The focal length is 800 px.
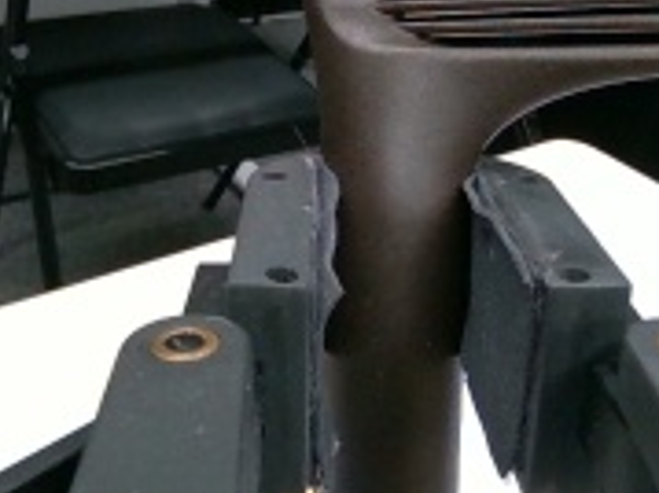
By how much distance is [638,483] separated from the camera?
0.073m

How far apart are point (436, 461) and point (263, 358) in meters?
0.038

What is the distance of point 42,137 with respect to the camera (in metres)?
0.934

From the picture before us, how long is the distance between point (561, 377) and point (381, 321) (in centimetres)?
2.7

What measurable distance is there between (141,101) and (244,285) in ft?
3.175

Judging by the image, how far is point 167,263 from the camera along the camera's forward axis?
42.2 cm

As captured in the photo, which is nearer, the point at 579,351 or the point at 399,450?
the point at 579,351

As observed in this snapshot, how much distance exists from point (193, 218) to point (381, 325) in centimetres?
144.2

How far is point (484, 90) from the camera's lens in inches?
3.81

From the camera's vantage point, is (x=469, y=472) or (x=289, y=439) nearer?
(x=289, y=439)

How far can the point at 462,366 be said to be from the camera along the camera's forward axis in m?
0.105

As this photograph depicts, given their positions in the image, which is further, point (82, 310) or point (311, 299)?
point (82, 310)

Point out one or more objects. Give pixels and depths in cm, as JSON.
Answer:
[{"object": "dark brown comb", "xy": [395, 240], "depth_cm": 10.0}]

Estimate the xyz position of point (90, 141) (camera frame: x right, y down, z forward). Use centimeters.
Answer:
(-27.4, -12.1, 91.2)

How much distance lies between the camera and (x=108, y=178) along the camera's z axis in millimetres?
929

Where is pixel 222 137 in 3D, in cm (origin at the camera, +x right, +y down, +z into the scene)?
(-13.3, -13.5, 98.8)

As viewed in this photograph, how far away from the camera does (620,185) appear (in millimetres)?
543

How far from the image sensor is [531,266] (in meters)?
0.082
